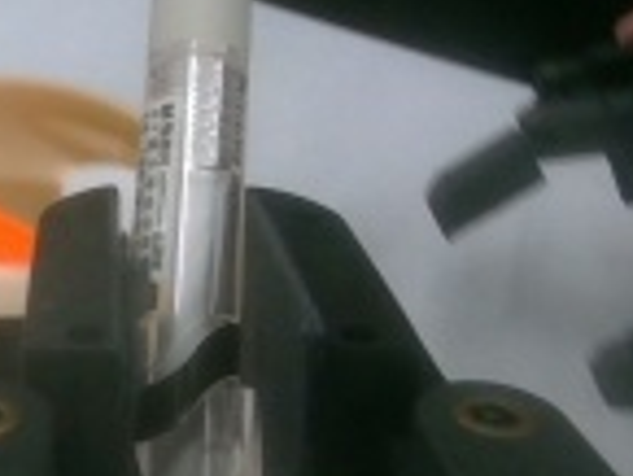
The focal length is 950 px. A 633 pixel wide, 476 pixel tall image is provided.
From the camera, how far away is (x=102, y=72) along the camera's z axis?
462 millimetres

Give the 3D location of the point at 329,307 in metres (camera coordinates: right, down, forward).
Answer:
(0.001, 0.006, 0.085)

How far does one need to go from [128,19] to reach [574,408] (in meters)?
0.311

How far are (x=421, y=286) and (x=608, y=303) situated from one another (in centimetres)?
7.8

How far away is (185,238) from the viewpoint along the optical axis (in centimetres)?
13.0

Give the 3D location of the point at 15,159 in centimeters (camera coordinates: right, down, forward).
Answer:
(-8.1, -2.1, 24.6)

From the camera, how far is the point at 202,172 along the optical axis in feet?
0.444

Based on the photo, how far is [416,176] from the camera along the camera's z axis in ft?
1.496

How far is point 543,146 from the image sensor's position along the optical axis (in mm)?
344

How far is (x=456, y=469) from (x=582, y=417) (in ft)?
0.959

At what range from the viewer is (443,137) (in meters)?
0.493

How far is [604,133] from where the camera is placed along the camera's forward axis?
336 millimetres

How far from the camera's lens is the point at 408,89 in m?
0.532

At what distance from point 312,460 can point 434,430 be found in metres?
0.012

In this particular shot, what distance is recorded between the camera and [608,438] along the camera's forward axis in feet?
1.120

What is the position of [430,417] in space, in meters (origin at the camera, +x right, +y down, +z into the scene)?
(0.008, 0.013, 0.075)
